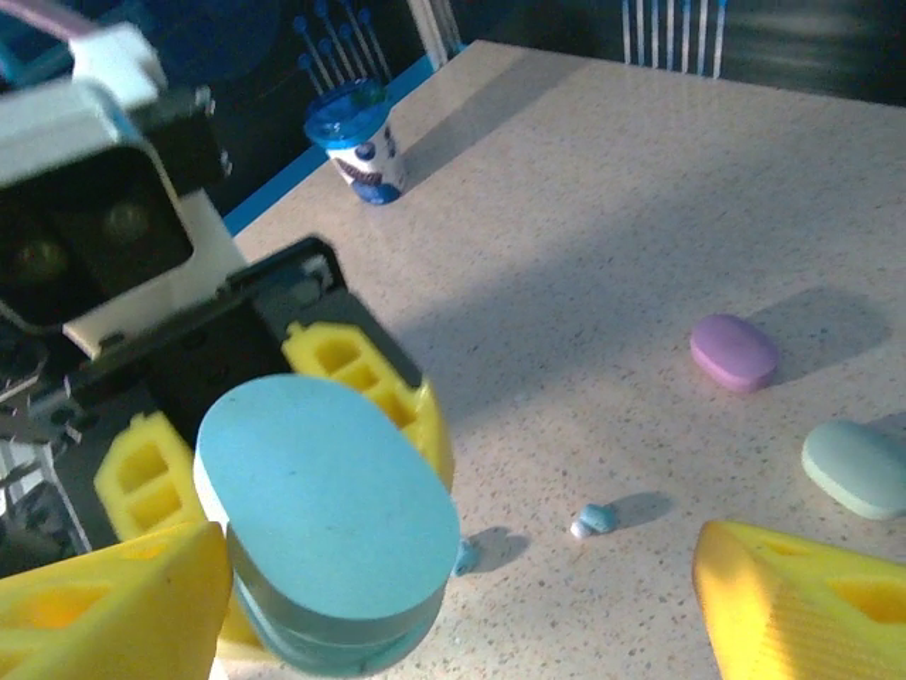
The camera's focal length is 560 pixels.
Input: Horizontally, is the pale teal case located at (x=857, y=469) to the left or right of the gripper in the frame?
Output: right
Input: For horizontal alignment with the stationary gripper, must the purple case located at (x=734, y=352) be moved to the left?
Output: yep
